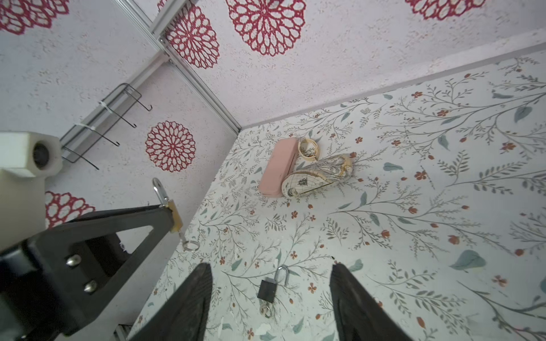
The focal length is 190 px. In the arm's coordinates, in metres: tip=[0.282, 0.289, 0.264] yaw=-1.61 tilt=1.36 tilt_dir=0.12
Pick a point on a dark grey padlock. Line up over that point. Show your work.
Dark grey padlock: at (268, 288)
Going straight down, the gripper lands: below the image
Gap right in the image ≈ -0.170 m
Gap up in the image ≈ 0.083 m
Image right, in the arm's axes = (cos(yaw), sin(yaw)) = (cos(-1.61), sin(-1.61)) = (-0.039, -0.999)
Image up, in the arm's axes = (-sin(yaw), cos(yaw)) = (0.999, -0.039)
Move = gap right × image right + gap up × image up = -0.170 × (-0.039, -0.999) + 0.083 × (0.999, -0.039) = (0.090, 0.167) m
New position = tip + move = (0.282, 0.289) + (0.090, 0.167) = (0.372, 0.456) m
Length of the move = √(0.090² + 0.167²) = 0.190 m
Lined up before the move (within 0.02 m)? 0.190 ≥ 0.02, so no
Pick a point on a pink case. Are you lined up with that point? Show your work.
Pink case: at (279, 167)
Going straight down, the gripper lands: below the image
Gap right in the image ≈ -0.113 m
Gap up in the image ≈ 0.323 m
Image right, in the arm's axes = (cos(yaw), sin(yaw)) = (cos(-1.61), sin(-1.61)) = (-0.039, -0.999)
Image up, in the arm's axes = (-sin(yaw), cos(yaw)) = (0.999, -0.039)
Move = gap right × image right + gap up × image up = -0.113 × (-0.039, -0.999) + 0.323 × (0.999, -0.039) = (0.327, 0.100) m
New position = tip + move = (0.282, 0.289) + (0.327, 0.100) = (0.609, 0.389) m
Length of the move = √(0.327² + 0.100²) = 0.342 m
Lined up (within 0.02 m)? 0.342 ≥ 0.02, so no
